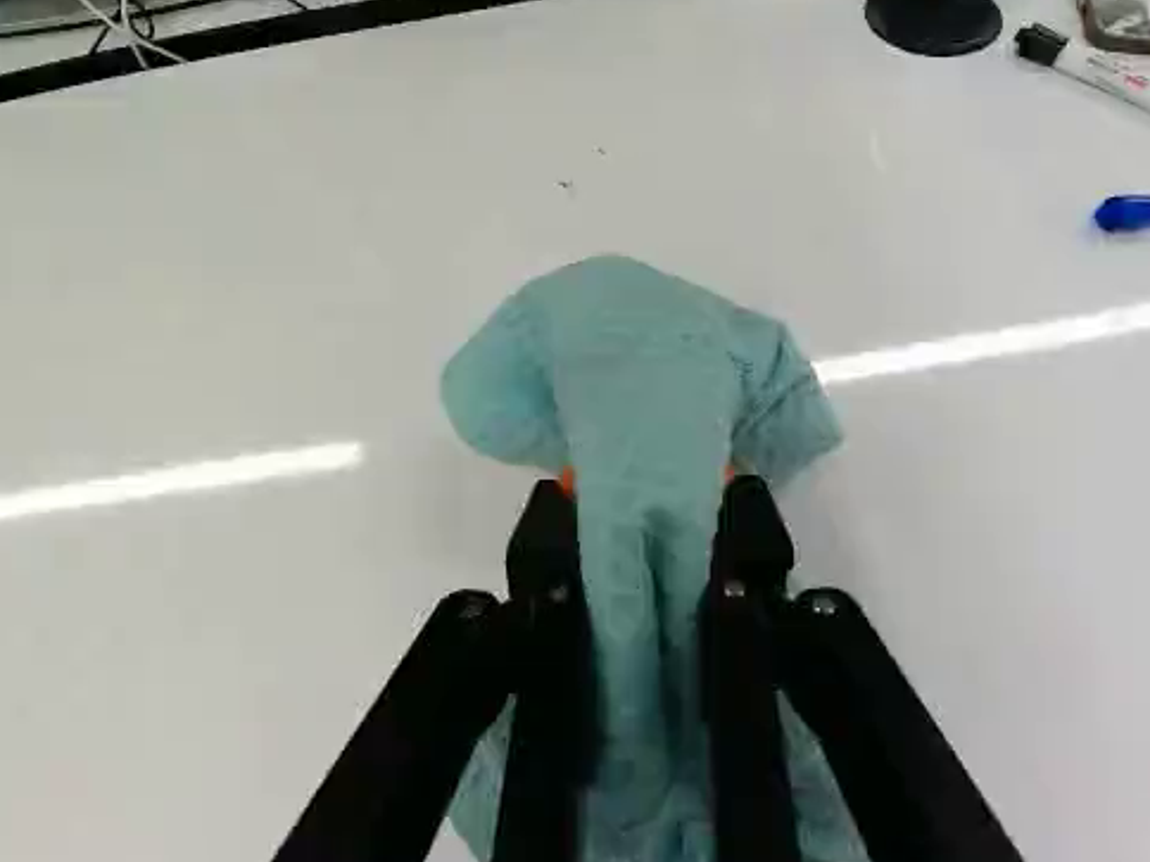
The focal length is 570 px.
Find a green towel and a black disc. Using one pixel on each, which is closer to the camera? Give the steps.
Green towel: at (645, 355), depth ≈ 15.0 cm
Black disc: at (934, 15), depth ≈ 37.9 cm
Depths: 15.0 < 37.9
Closer to the camera: green towel
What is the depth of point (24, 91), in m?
0.41
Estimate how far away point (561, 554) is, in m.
0.13
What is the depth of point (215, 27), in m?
0.41
